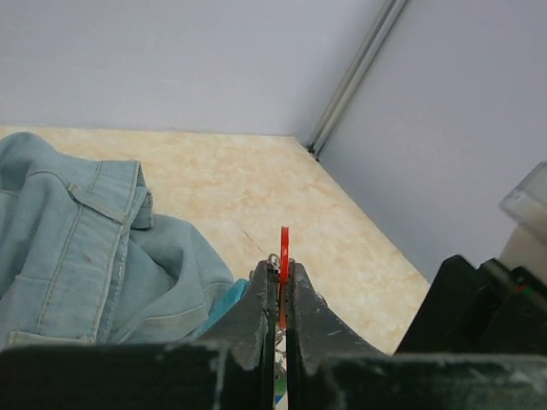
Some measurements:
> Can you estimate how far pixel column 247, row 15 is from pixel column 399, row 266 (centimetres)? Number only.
45.7
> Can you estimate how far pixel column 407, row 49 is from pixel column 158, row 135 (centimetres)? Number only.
46.5
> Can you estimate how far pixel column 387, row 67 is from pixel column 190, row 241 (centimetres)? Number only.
55.0
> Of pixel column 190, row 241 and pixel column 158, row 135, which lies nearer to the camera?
pixel column 190, row 241
